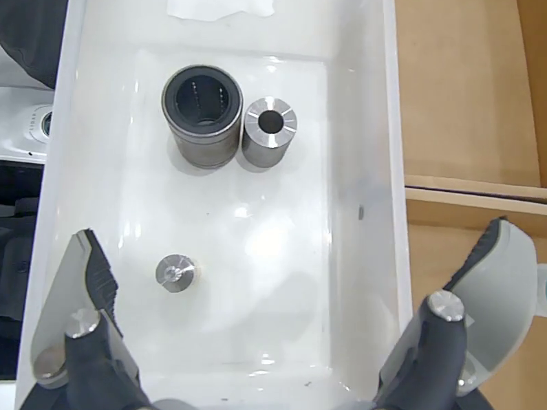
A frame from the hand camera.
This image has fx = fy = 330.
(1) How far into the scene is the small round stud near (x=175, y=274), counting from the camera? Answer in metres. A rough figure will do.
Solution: 0.21 m
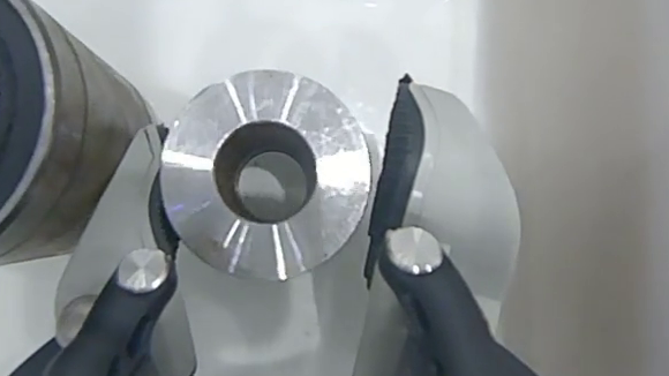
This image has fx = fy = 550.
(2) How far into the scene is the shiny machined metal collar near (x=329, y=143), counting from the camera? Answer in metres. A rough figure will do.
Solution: 0.10 m
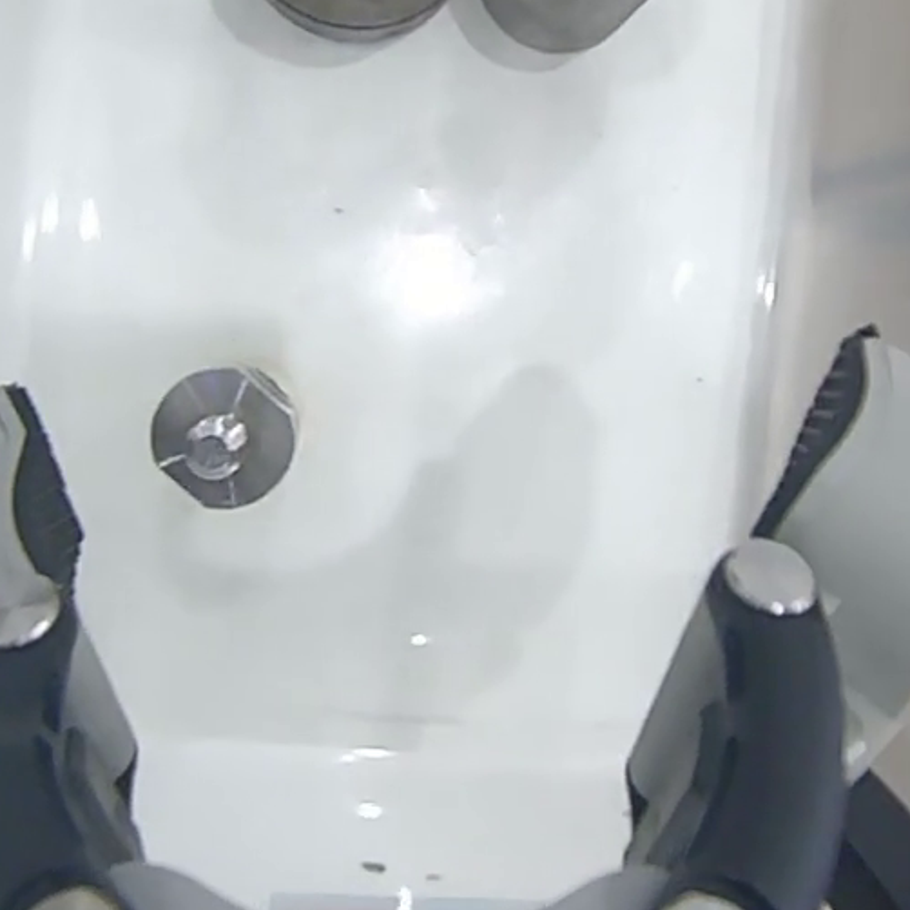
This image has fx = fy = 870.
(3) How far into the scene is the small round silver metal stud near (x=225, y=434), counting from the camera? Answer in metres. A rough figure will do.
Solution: 0.15 m
